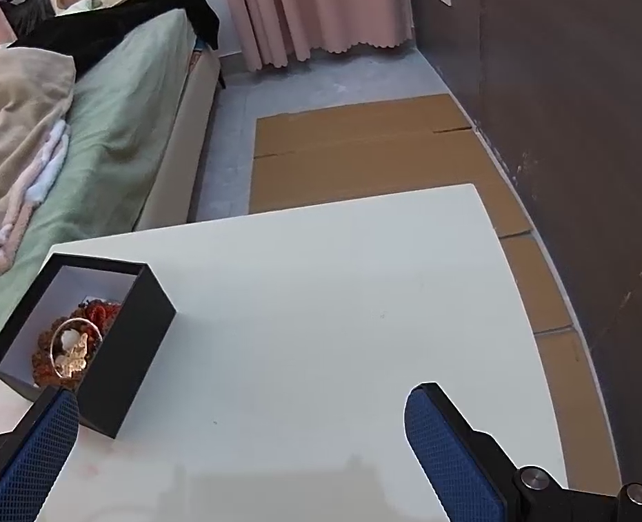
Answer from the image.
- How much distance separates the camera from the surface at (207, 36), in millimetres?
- 1266 mm
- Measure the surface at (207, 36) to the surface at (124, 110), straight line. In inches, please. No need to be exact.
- 30 in
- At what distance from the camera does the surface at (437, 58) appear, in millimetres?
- 1405 mm
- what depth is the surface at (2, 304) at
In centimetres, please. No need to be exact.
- 36 cm
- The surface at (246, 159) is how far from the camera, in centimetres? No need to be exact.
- 124 cm
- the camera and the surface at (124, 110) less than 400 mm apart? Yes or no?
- no
